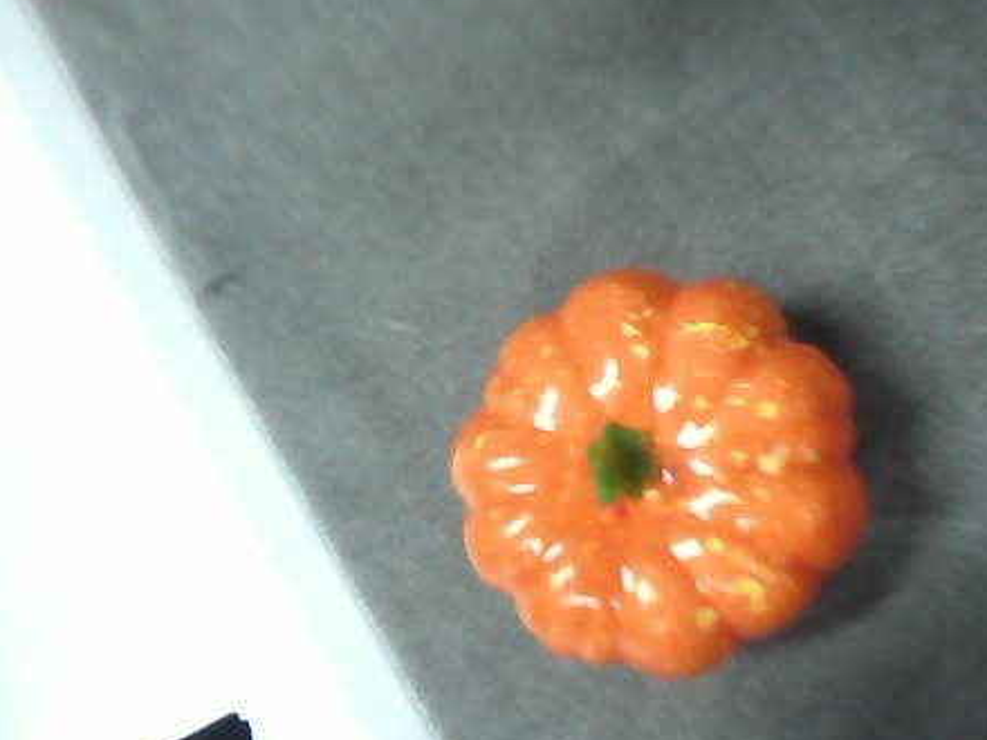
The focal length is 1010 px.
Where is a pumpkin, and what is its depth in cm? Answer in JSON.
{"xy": [656, 469], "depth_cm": 18.9}
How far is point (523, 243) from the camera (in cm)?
24.7
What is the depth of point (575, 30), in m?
0.247
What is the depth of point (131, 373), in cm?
26.8
